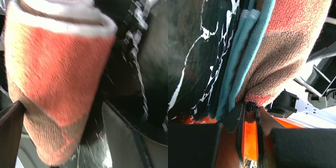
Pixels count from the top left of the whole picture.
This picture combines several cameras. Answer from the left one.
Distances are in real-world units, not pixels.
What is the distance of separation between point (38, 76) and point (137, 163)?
0.07m

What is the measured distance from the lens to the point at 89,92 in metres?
0.14

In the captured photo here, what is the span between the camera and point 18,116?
126mm

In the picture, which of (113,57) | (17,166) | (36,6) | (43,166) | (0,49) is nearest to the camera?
(36,6)

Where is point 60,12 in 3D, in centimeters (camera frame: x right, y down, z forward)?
(-1.3, -3.9, 10.2)

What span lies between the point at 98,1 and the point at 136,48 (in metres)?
0.04

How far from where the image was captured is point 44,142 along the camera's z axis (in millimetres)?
156

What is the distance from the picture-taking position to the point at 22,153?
40.2cm

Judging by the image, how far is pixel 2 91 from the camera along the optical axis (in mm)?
205

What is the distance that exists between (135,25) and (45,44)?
55mm

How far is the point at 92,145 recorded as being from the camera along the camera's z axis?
0.606ft

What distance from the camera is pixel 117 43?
0.13m

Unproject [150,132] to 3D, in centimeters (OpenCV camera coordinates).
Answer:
(2.9, 2.2, 8.8)

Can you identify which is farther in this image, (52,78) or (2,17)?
(2,17)

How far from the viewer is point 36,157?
0.34 metres

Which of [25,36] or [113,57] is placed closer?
[25,36]

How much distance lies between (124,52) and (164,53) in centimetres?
2.7
